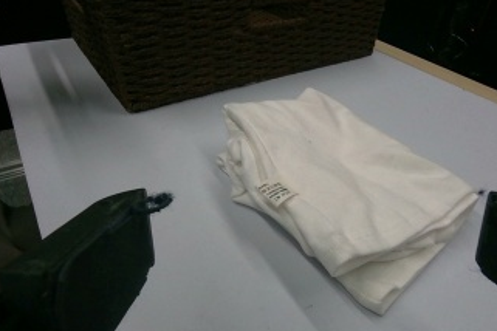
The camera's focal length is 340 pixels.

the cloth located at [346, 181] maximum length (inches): 7.4
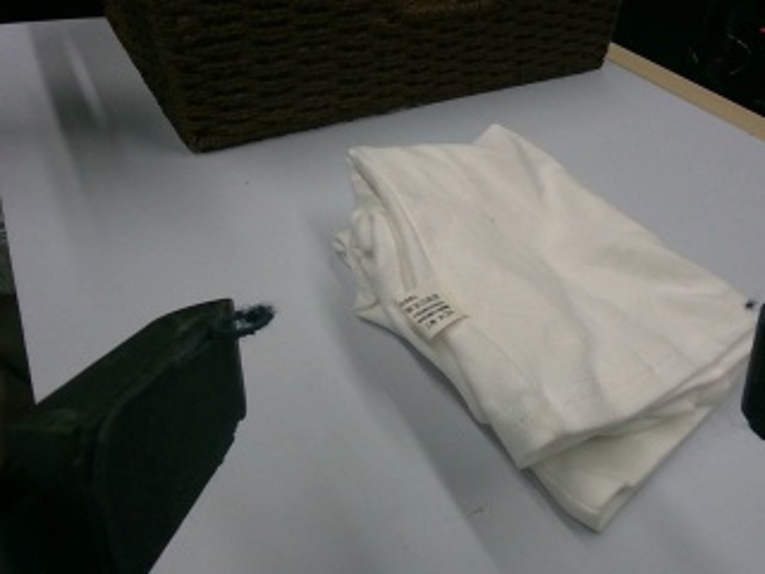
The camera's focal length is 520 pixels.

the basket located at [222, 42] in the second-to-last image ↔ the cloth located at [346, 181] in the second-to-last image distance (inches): 9.1
